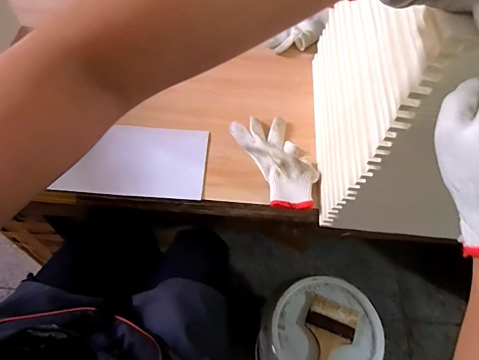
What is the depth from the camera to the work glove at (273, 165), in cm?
59.7
